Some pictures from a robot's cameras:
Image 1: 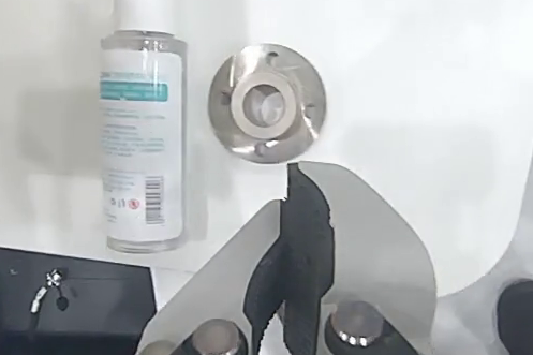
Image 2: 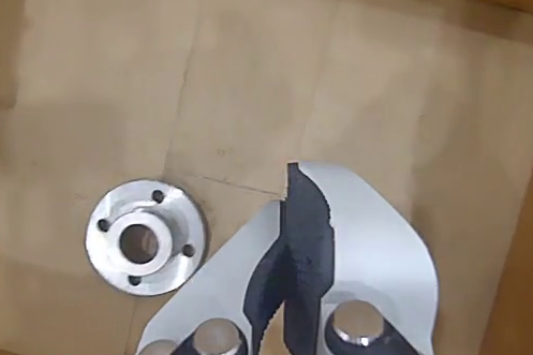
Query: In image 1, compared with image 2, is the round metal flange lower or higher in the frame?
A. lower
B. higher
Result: B.
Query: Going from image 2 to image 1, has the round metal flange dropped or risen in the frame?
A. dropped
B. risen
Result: B.
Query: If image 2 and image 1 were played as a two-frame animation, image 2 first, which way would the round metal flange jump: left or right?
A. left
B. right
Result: B.
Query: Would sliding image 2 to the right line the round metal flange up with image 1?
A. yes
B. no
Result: A.
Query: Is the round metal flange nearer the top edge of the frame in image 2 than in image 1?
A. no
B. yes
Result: A.
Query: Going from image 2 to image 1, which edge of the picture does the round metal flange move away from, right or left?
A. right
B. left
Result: B.
